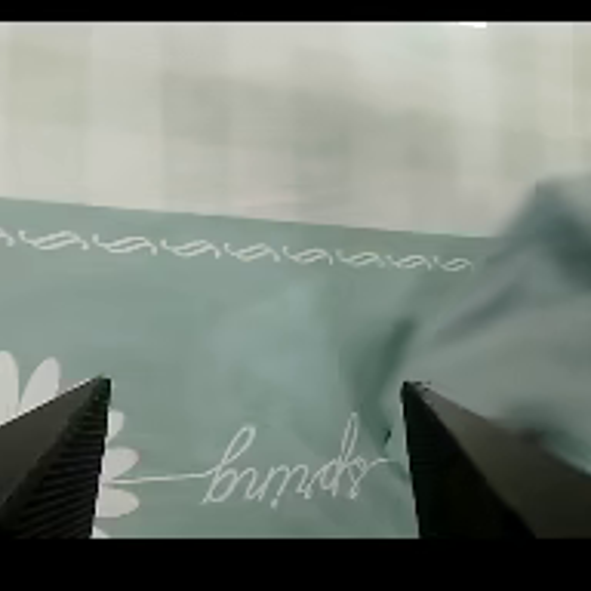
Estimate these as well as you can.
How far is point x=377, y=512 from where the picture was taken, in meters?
~0.402 meters
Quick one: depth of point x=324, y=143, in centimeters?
~42.7 centimeters
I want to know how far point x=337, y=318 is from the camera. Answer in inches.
~16.2 inches
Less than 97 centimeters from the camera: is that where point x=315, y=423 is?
yes
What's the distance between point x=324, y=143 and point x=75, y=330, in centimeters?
~18.0 centimeters
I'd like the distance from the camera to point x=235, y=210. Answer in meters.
~0.393 meters
